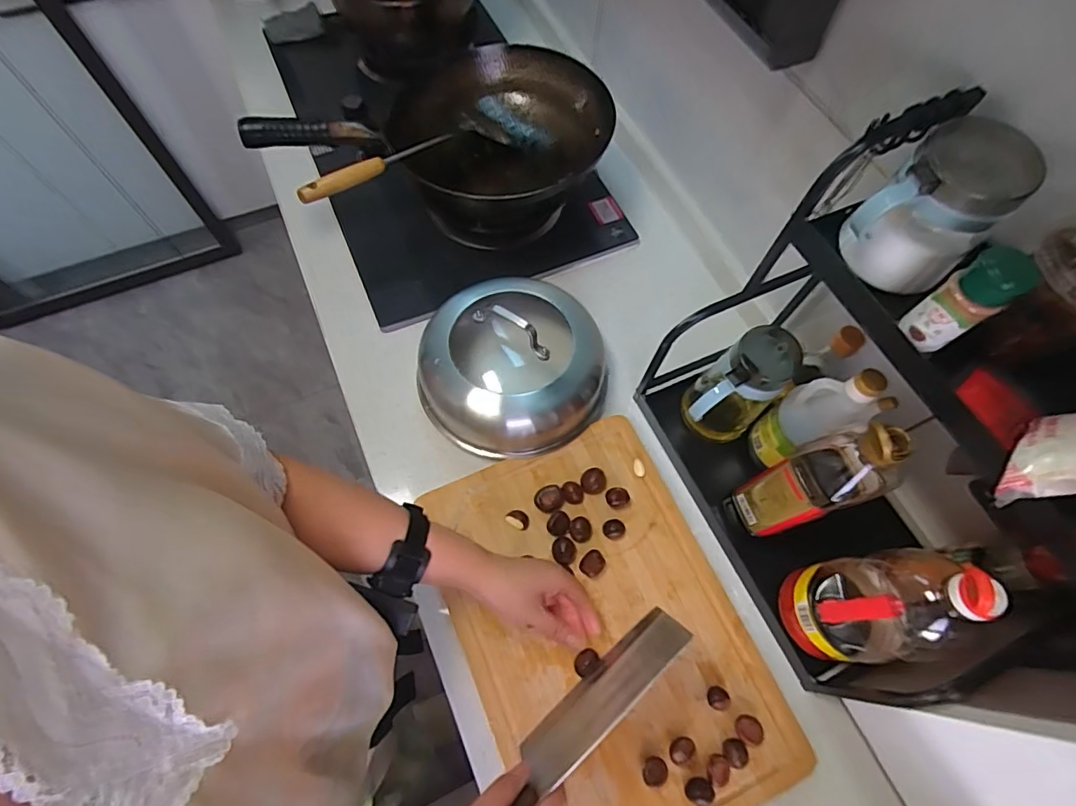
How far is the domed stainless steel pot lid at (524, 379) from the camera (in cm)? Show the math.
Opposite edges: (416, 368), (607, 368)
True size ≈ 24.8 cm
Size in pixels = 607 - 416 = 191 px
Focal length ≈ 520 px
Depth = focal length * true size / size in pixels = 520 * 24.8 / 191 = 67.5 cm
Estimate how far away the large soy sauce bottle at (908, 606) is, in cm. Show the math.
Opposite edges: (783, 622), (1006, 588)
True size ≈ 21.2 cm
Size in pixels = sqrt((1006 - 783)^2 + (622 - 588)^2) = 226 px
Depth = focal length * true size / size in pixels = 520 * 21.2 / 226 = 48.8 cm
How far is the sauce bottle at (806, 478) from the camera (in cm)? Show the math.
Opposite edges: (728, 515), (911, 446)
True size ≈ 19.7 cm
Size in pixels = sqrt((911 - 728)^2 + (515 - 446)^2) = 196 px
Depth = focal length * true size / size in pixels = 520 * 19.7 / 196 = 52.3 cm
